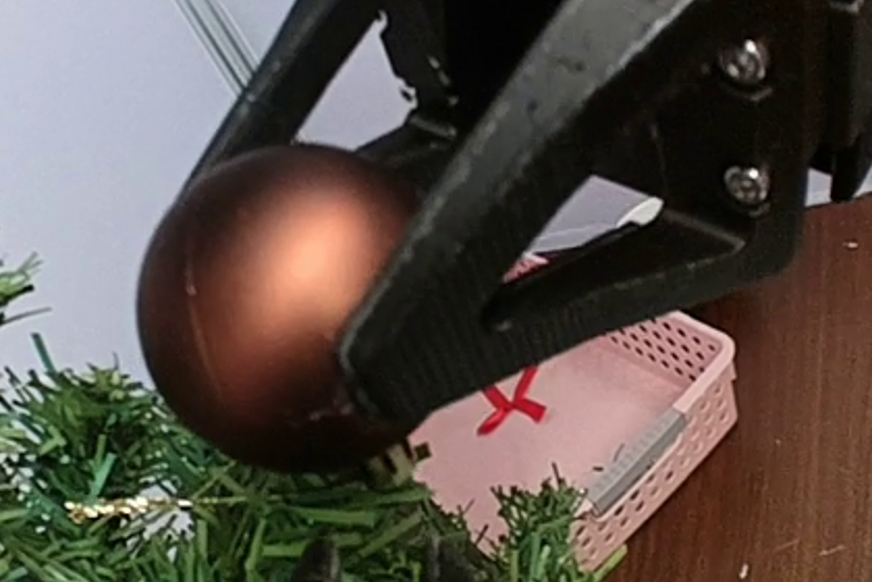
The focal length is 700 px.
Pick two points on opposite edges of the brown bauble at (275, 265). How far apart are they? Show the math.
True size ~ 4.2 cm
Opposite edges: (265, 465), (282, 148)
Size in the image = sqrt((282 - 265)**2 + (465 - 148)**2) = 317 px
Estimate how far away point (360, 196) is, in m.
0.089
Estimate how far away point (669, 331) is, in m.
0.472
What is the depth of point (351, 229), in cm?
8.5
